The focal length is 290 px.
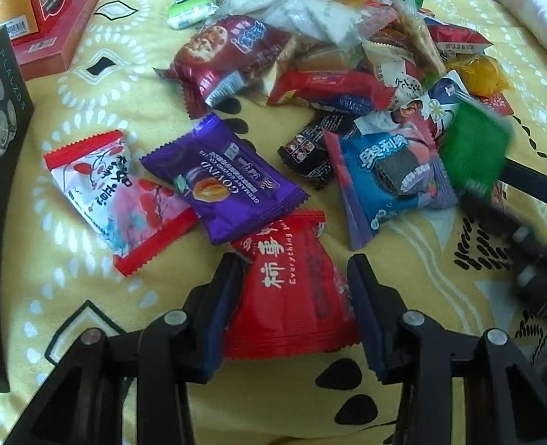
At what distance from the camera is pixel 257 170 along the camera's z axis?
134 mm

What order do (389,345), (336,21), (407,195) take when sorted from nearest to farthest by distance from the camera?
(389,345) < (407,195) < (336,21)

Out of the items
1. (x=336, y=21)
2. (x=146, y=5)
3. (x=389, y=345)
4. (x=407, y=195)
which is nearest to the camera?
(x=389, y=345)

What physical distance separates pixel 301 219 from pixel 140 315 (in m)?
0.078

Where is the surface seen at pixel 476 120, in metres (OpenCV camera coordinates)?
(0.134, -0.065, 0.149)

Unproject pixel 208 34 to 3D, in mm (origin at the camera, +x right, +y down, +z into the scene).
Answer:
(-43, -118, 154)

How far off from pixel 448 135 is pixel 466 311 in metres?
0.114

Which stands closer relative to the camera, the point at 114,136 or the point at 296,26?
the point at 114,136

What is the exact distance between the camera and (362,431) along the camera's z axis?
0.326 ft

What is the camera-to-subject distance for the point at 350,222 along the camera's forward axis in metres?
0.132

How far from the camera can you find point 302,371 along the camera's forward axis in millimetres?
102

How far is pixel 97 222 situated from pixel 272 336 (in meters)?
0.084

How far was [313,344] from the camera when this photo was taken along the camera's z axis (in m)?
0.090

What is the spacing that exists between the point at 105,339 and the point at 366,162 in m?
0.133

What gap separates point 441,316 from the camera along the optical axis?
11.7 cm

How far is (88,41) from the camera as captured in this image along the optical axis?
17.2 cm

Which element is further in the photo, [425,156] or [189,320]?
[425,156]

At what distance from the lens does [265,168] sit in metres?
0.135

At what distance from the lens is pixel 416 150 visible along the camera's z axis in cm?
14.3

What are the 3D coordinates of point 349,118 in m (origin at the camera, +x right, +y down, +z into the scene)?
(0.047, -0.064, 0.167)

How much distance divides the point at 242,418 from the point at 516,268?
14.7 centimetres

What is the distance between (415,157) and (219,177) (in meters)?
0.103

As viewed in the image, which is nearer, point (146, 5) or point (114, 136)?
point (114, 136)
